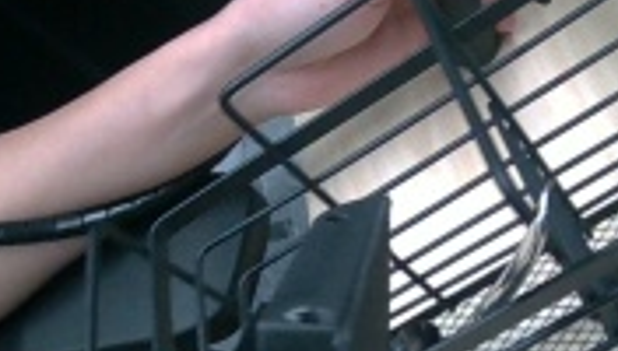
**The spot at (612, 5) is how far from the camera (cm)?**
33.4 cm.

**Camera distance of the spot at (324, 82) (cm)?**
34.0 cm.

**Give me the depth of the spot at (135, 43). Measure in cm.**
129.1 cm.

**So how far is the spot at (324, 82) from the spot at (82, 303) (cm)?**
15.4 cm.

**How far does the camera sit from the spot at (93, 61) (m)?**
1.306 m.

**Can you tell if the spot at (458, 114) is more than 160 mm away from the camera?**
Yes.

